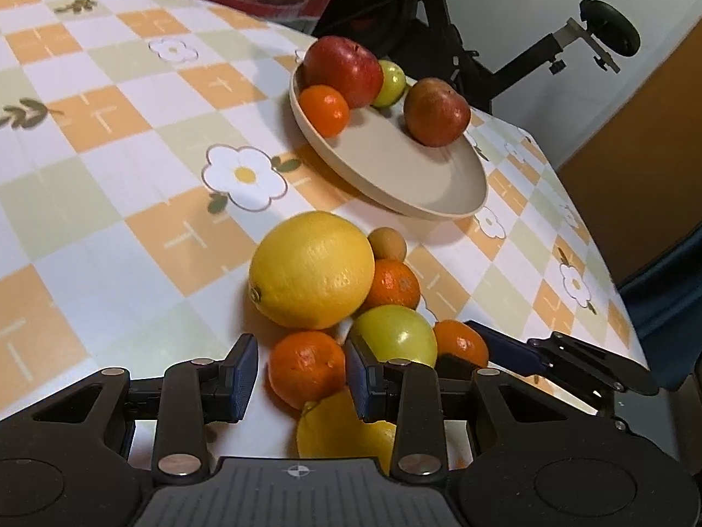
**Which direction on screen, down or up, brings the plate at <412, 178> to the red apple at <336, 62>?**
up

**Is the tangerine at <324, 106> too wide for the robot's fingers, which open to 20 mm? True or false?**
true

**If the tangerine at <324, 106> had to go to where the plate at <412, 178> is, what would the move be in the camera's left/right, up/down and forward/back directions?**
right 76 mm, down 44 mm, forward 44 mm

